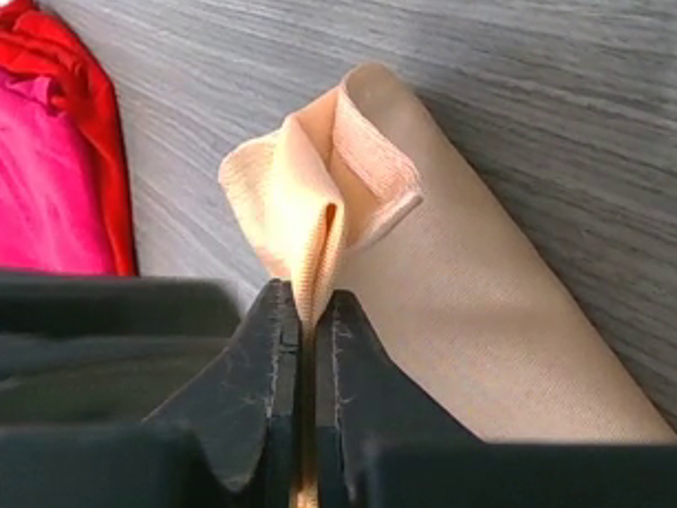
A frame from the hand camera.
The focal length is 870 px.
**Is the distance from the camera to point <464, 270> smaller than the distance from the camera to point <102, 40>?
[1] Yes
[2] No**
1

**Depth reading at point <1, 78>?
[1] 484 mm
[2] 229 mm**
1

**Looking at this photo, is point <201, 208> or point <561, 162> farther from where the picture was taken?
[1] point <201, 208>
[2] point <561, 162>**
1

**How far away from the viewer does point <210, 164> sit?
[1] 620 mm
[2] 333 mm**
2

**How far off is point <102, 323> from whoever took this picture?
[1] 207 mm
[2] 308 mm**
1

